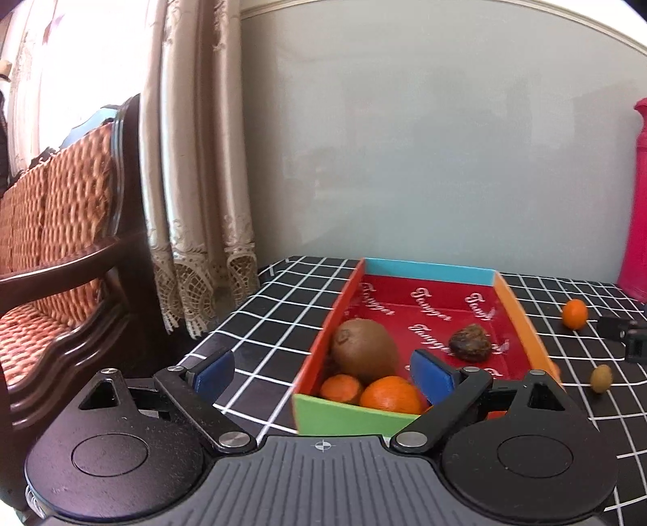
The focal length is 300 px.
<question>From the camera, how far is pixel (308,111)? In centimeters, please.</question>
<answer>About 49.8cm.</answer>
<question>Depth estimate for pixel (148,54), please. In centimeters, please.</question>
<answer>About 36.4cm.</answer>
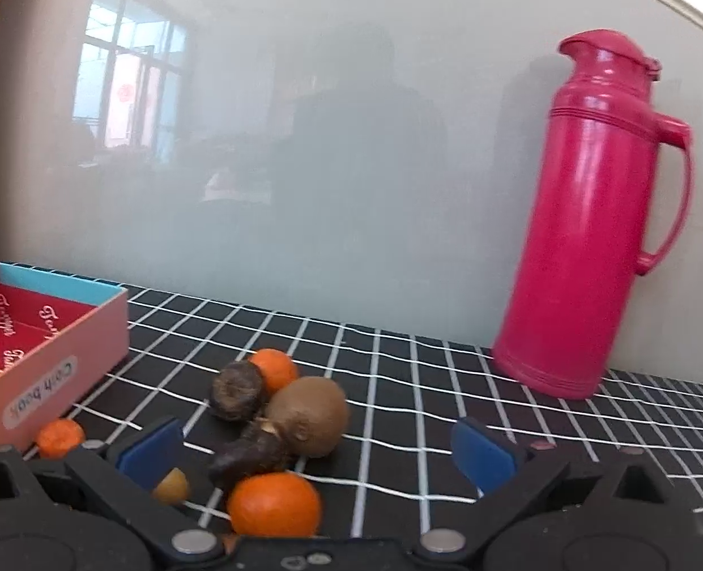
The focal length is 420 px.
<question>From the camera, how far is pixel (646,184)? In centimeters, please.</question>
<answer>About 32.8cm.</answer>
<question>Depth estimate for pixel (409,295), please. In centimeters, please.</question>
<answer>About 48.6cm.</answer>
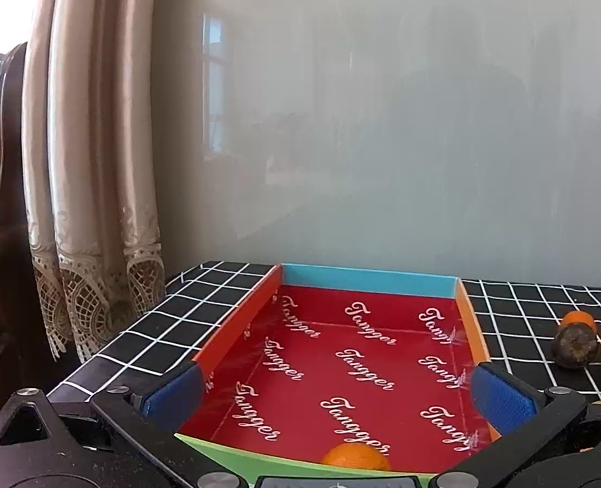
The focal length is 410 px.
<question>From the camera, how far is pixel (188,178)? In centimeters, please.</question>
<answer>About 60.4cm.</answer>
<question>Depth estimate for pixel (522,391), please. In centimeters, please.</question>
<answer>About 9.6cm.</answer>
